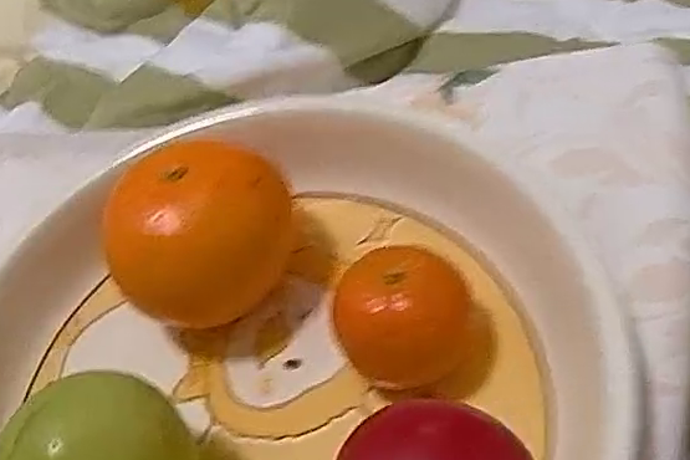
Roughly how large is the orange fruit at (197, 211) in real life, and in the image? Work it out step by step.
Actual span ≈ 5.3 cm
Endpoints: (194, 139), (203, 327)
Span in the image = sqrt((203 - 194)^2 + (327 - 139)^2) = 188 px
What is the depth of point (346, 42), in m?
0.546
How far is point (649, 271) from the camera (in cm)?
20.7
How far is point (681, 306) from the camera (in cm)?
20.1
